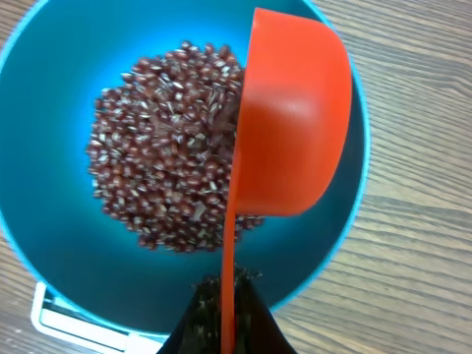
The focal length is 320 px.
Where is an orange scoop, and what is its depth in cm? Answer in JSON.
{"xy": [291, 128], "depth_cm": 9.5}
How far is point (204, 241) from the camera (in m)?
0.191
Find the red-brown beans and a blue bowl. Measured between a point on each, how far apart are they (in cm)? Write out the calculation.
Red-brown beans: at (158, 172), depth ≈ 18.3 cm
Blue bowl: at (16, 236), depth ≈ 14.0 cm
Gap across the image ≈ 6.1 cm
Depth gap = 18.3 - 14.0 = 4.3 cm
Distance = √(gap across the image² + depth gap²) = √(6.1² + 4.3²) = 7.5 cm
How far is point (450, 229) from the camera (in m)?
0.231
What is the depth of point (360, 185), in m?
0.131
